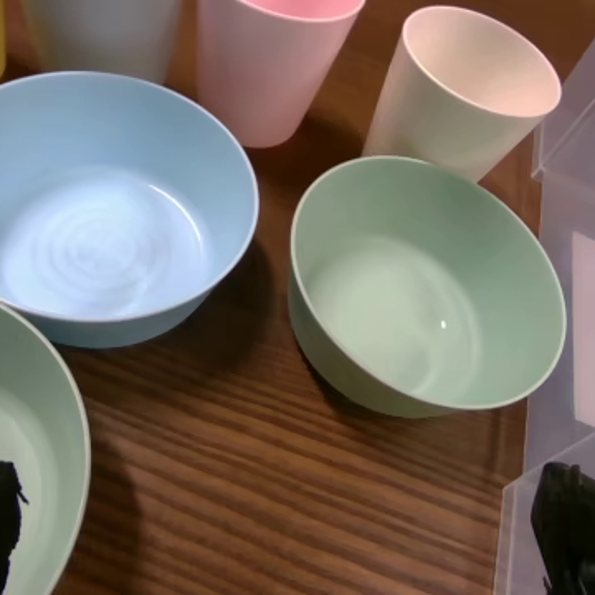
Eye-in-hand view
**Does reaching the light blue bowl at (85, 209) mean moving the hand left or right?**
Left

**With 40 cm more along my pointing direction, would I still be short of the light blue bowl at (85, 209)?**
No

